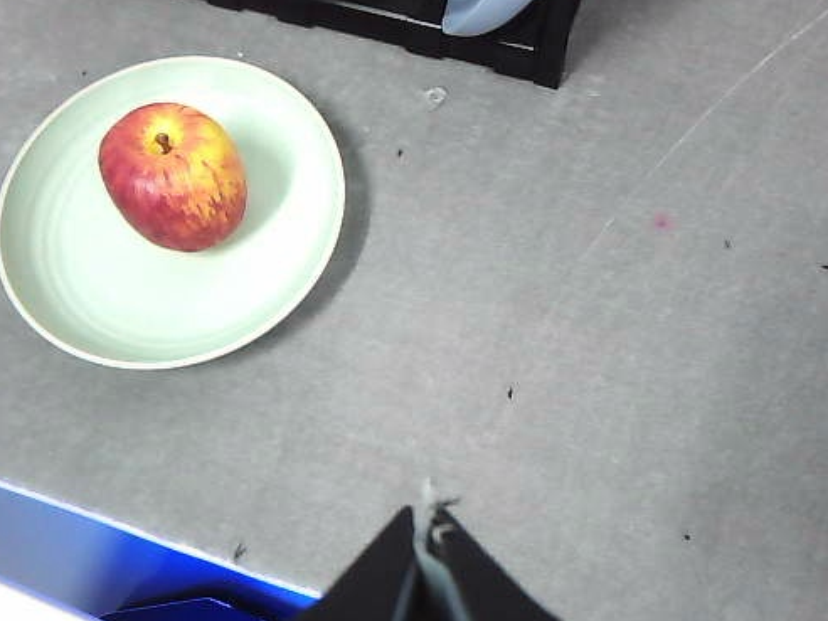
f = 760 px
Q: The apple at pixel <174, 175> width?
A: 6.7 centimeters.
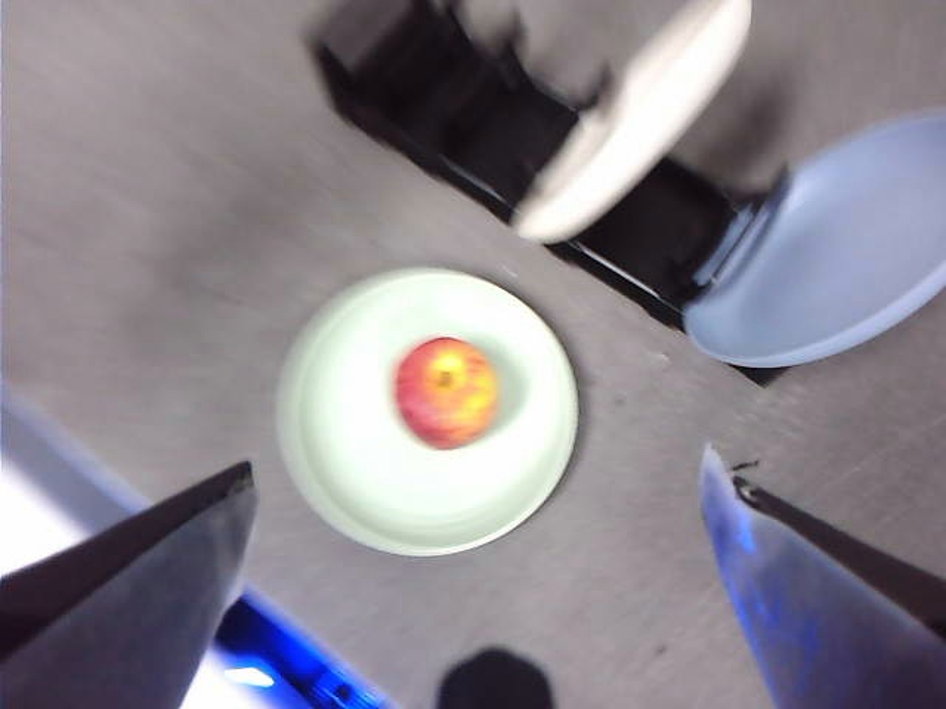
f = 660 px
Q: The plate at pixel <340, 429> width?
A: 21.6 centimeters.
